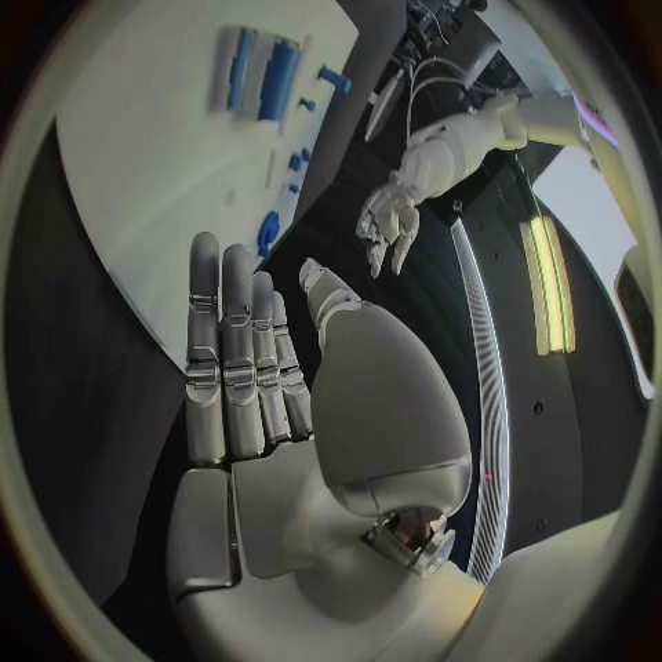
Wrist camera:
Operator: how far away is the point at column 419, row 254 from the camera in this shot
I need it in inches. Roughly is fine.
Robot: 61 inches
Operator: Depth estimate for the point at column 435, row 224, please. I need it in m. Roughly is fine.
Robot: 2.30 metres
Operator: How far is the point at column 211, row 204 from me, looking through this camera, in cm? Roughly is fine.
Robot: 15 centimetres
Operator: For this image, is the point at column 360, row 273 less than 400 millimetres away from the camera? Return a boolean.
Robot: false
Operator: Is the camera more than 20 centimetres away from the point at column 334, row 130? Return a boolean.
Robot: true
